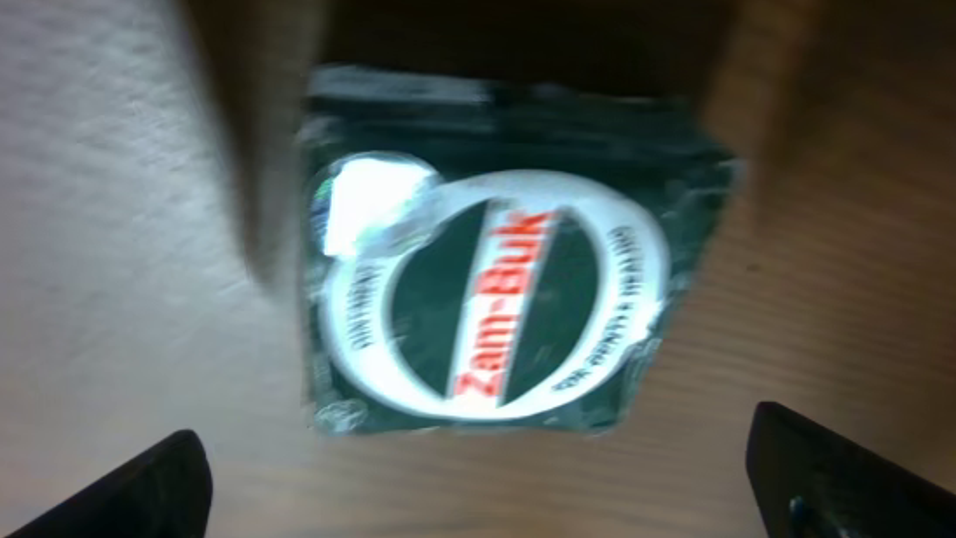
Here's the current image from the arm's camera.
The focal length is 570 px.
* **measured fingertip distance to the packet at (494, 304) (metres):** 0.030
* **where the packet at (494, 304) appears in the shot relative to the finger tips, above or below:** above
